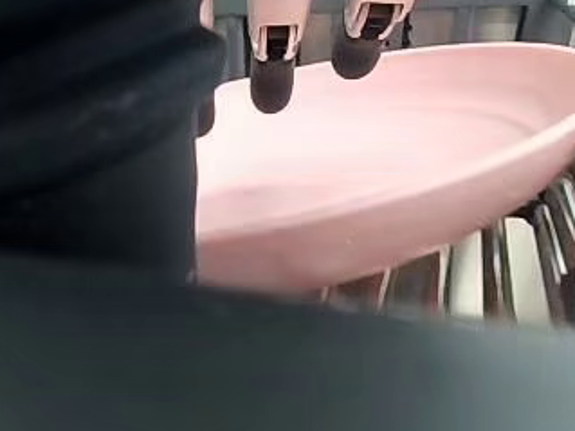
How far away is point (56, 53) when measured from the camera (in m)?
0.049

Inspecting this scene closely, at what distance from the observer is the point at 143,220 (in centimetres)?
6.3

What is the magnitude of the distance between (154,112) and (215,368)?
28mm

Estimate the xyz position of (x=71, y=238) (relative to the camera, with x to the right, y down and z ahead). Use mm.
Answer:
(-24, 2, 58)

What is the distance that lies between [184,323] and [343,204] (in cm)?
4.6

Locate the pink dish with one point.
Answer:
[420,157]

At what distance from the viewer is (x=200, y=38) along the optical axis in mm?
62

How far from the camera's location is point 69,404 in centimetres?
4.5

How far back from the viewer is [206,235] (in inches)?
3.36

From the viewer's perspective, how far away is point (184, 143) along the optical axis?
2.54 inches

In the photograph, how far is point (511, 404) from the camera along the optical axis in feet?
0.145

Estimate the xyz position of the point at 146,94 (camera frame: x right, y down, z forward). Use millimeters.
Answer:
(-15, -13, 57)

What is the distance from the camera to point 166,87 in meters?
0.058

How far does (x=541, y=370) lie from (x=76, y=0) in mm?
49

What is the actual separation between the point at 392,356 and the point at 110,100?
0.036 meters
